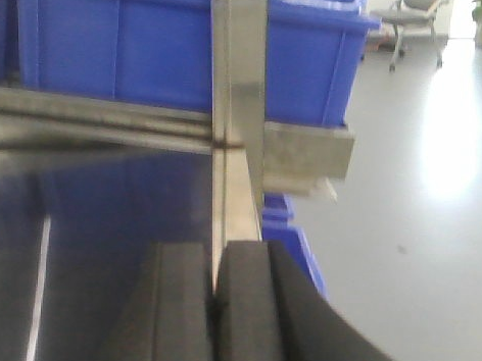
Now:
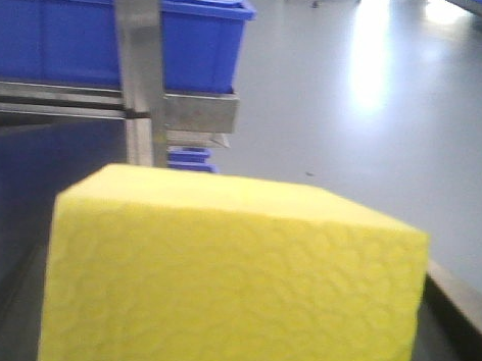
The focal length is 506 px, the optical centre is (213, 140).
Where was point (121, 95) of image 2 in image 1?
[209, 121]
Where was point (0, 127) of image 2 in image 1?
[62, 153]
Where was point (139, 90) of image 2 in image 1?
[234, 112]
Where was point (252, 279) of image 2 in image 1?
out of view
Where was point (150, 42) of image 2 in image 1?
[253, 51]
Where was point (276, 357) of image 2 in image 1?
out of view
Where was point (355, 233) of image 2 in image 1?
out of view
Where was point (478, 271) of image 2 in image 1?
out of view
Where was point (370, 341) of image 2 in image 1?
out of view
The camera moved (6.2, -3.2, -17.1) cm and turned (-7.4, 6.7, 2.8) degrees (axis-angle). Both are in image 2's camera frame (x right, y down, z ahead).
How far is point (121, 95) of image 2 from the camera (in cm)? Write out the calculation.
Match in image 1: (209, 121)
Lens distortion: small
With the camera's turn undone = (209, 121) rotated by (7.4, -6.7, -2.8) degrees = (146, 56)
Disparity in y = 56 - 95 = -39 px
Pixels from centre = 56 - 140 = -84 px
Depth = (focal length · move down - pixels from centre · move ahead) / disparity = (506 · (-3.2) - (-84) · (-17.1)) / (-39) = (-1619.2 - 1436.4) / (-39) = -3055.6 / (-39) = 78.3 cm
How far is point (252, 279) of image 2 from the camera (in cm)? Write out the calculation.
Match in image 1: out of view, so can't triangulate
Depth ≈ 7.9 cm
